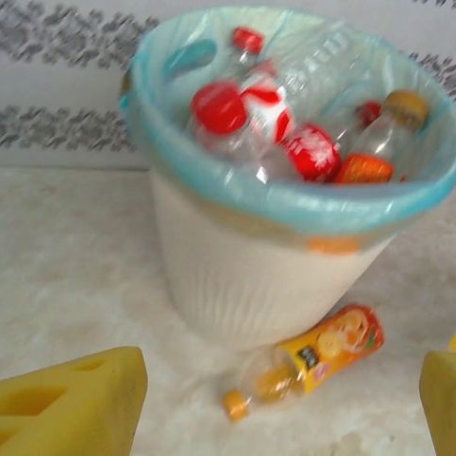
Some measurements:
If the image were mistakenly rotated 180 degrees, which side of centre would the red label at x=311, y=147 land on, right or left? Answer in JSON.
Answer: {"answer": "left"}
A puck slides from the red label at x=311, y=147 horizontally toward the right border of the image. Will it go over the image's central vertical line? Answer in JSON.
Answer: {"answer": "no"}
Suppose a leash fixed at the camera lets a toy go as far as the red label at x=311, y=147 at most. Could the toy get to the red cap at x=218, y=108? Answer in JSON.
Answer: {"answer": "yes"}
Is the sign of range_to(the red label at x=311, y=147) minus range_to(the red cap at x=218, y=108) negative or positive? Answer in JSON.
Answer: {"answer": "positive"}
